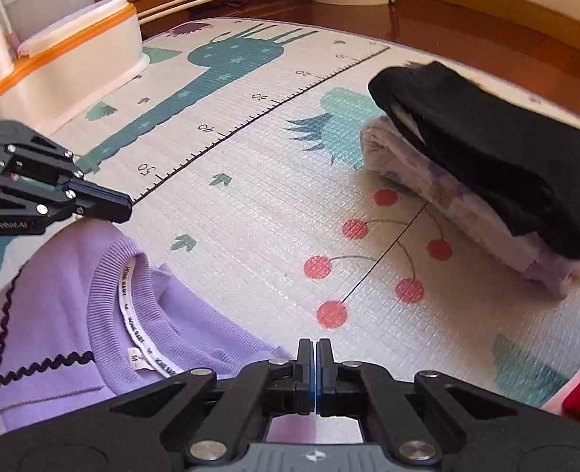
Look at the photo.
Need depth of the surface at x=204, y=306 from the camera. Use metres. Digits only. 0.270
Depth order question: does the surface at x=245, y=401 come after the surface at x=506, y=248 going away from the camera? (yes/no) no
Distance between the surface at x=204, y=306 and the surface at x=506, y=248 please
Use metres. Digits only. 0.250
